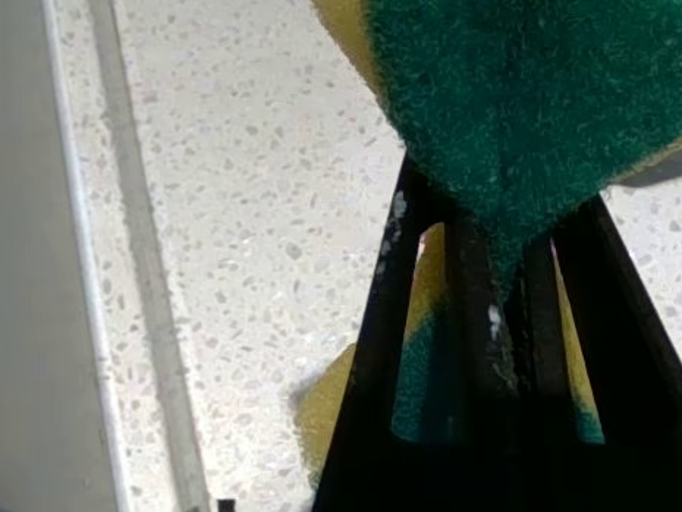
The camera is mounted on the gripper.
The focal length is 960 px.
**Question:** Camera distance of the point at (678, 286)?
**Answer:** 312 mm from the camera.

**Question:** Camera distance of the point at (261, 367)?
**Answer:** 307 mm from the camera.

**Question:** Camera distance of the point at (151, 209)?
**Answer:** 324 mm from the camera.

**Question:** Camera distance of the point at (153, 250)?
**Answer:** 309 mm from the camera.

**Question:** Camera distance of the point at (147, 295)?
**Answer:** 291 mm from the camera.

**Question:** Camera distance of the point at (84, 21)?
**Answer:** 307 mm from the camera.

